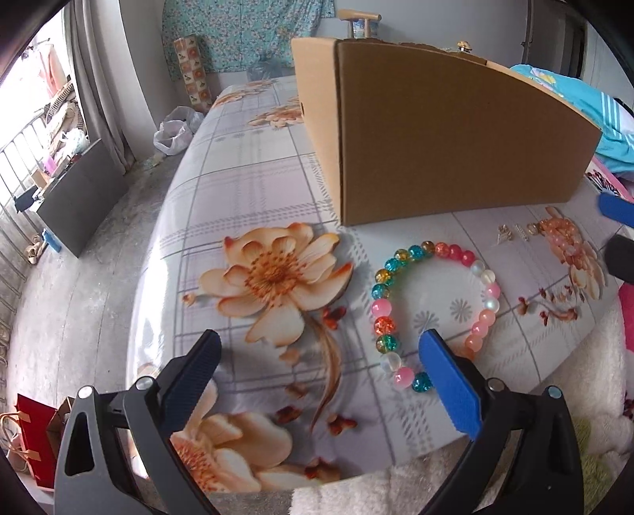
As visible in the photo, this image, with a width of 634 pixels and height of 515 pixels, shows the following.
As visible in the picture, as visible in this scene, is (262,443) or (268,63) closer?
(262,443)

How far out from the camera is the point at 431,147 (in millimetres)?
115

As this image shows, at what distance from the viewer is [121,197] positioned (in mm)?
1096

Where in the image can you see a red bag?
[32,436]

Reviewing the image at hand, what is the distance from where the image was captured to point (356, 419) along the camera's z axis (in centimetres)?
9.5

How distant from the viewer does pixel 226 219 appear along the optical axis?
6.71 inches

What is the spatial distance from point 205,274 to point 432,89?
0.165 m

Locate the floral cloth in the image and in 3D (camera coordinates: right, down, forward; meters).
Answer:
(258, 190), at (-0.049, -0.063, 0.189)

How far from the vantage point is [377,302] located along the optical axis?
0.125 meters

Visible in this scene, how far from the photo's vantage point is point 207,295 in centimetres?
13.3

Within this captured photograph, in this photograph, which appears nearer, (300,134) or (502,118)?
(502,118)

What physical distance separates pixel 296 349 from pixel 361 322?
0.036 m

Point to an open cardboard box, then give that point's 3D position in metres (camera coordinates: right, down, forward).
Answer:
(436, 139), at (0.066, -0.072, 0.111)

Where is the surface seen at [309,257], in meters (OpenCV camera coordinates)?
(-0.005, -0.006, 0.148)

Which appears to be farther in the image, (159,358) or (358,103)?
(159,358)

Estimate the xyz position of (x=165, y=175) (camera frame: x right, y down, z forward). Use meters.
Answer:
(-0.872, -0.530, 1.131)

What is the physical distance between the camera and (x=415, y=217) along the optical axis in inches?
6.39

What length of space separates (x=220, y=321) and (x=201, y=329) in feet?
0.041

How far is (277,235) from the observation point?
0.159 metres

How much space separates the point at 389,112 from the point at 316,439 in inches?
6.11
